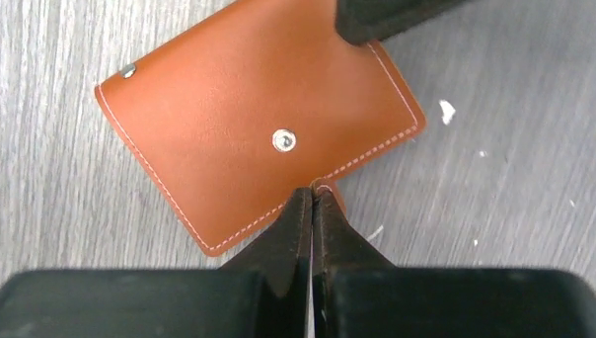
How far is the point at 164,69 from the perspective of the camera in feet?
0.516

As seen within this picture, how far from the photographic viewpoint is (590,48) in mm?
180

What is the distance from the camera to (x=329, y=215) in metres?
0.113

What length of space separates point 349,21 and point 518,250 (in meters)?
0.144

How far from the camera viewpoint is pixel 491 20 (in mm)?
174

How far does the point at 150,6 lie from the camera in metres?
0.167

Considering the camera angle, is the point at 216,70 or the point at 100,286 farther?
the point at 216,70

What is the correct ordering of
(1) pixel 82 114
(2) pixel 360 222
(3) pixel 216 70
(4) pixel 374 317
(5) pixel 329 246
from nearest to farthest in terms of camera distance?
1. (4) pixel 374 317
2. (5) pixel 329 246
3. (3) pixel 216 70
4. (1) pixel 82 114
5. (2) pixel 360 222

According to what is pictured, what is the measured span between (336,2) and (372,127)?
4.8cm

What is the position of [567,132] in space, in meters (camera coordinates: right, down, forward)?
(0.126, -0.017, 0.191)

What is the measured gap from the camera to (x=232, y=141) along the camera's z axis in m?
0.162

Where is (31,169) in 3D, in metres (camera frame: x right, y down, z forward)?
(-0.112, 0.000, 0.184)

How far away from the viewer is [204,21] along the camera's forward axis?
158 mm

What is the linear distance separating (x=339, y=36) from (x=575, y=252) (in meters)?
0.165

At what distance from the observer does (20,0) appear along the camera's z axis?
0.164 metres

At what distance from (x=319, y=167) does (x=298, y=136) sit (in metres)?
0.014

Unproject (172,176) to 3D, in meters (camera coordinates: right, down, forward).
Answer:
(-0.047, 0.003, 0.165)

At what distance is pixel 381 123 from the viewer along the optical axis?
161 millimetres

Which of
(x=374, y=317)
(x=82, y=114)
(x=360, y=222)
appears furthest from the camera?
(x=360, y=222)

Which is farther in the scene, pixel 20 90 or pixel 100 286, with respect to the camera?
pixel 20 90

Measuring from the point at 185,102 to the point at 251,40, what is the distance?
0.110ft

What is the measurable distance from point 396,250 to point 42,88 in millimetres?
169

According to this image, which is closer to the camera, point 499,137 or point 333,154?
point 333,154
